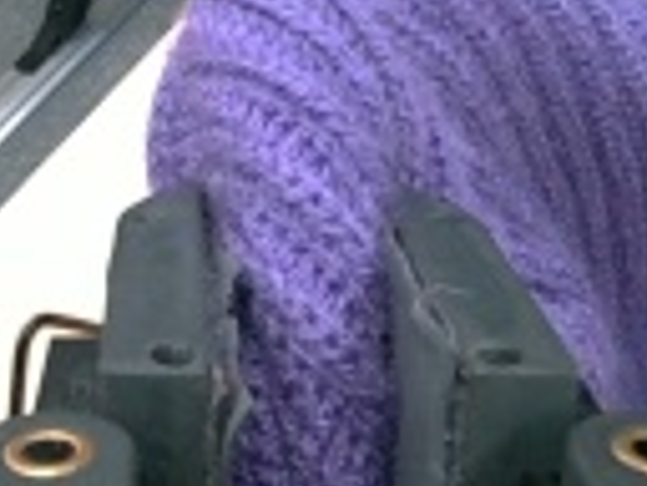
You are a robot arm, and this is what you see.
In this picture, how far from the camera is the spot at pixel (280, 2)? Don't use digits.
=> twelve centimetres
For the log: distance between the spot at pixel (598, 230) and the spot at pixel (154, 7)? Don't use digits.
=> one hundred thirty-five centimetres
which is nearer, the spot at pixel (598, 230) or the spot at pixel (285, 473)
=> the spot at pixel (285, 473)
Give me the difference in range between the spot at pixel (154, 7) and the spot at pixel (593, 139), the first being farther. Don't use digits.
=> one hundred twenty-nine centimetres
